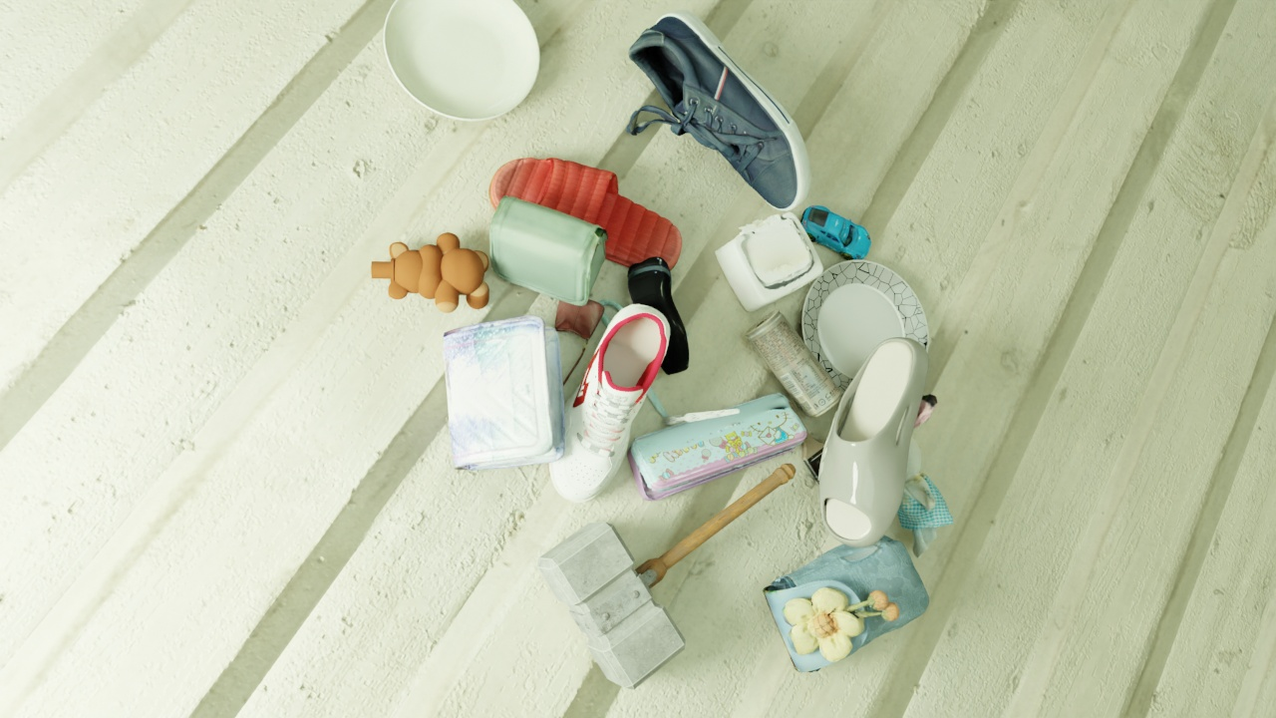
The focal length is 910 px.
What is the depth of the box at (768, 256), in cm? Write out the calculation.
Edges: (726, 280), (810, 239)
Actual span across the view ~ 11.6 cm
Apparent span = sqrt((810 - 726)**2 + (280 - 239)**2) = 93 px
Distance = focal length * actual span / apparent span = 910 * 11.6 / 93 = 113.5 cm
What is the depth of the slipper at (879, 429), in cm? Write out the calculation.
Edges: (890, 339), (849, 545)
Actual span across the view ~ 25.1 cm
Apparent span = sqrt((890 - 849)**2 + (545 - 339)**2) = 210 px
Distance = focal length * actual span / apparent span = 910 * 25.1 / 210 = 108.8 cm
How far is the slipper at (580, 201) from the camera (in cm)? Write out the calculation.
Edges: (501, 166), (681, 251)
Actual span across the view ~ 23.7 cm
Apparent span = sqrt((681 - 501)**2 + (251 - 166)**2) = 199 px
Distance = focal length * actual span / apparent span = 910 * 23.7 / 199 = 108.4 cm
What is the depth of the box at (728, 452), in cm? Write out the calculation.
Edges: (633, 475), (797, 414)
Actual span across the view ~ 20.8 cm
Apparent span = sqrt((797 - 633)**2 + (475 - 414)**2) = 175 px
Distance = focal length * actual span / apparent span = 910 * 20.8 / 175 = 108.2 cm
